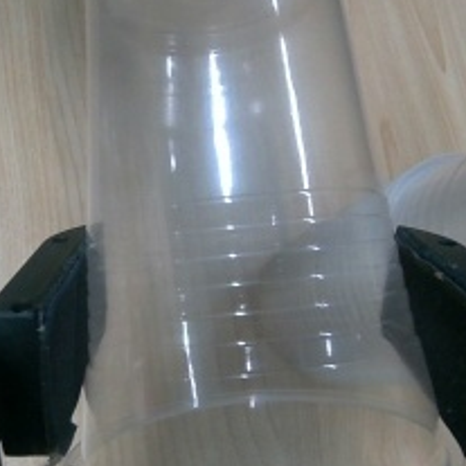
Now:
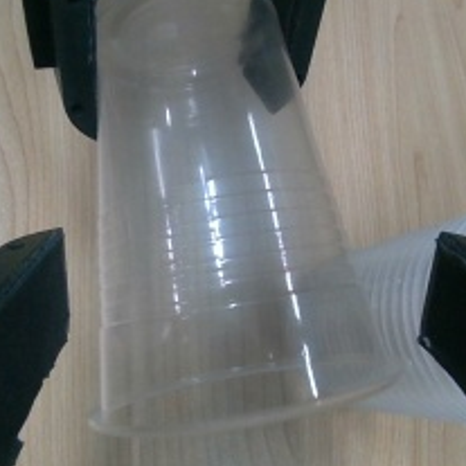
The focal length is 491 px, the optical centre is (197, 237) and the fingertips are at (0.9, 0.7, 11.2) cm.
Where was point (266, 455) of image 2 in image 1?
[251, 441]
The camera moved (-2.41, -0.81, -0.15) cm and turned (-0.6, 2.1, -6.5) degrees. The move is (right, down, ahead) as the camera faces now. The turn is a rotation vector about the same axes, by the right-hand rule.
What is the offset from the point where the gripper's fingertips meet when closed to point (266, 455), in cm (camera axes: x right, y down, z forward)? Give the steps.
Same point in image 1: (251, 441)
Lens distortion: small
Corrected for the turn = (251, 441) rotated by (0.6, -2.1, 6.5) degrees = (210, 438)
Shift in x = 210 - 266 = -56 px
Pixels from centre = 210 - 197 = 13 px
Depth = (focal length * move right - pixels from centre * move ahead) / shift = (491 * (-2.41) - 13 * (-0.15)) / (-56) = (-1183.31 - (-1.95)) / (-56) = -1181.36 / (-56) = 21.1 cm
Right of the camera = (x - centre x) * depth / focal length = (266 - 197) * 21.1 / 491 = 3.0 cm
Down from the camera = (y - centre y) * depth / focal length = (455 - 237) * 21.1 / 491 = 9.4 cm
From the fingertips = (right, down, depth) - fingertips = (3.0, 9.4, 21.1) - (0.9, 0.7, 11.2) = (2.1, 8.7, 9.9) cm
Between the fingers? no
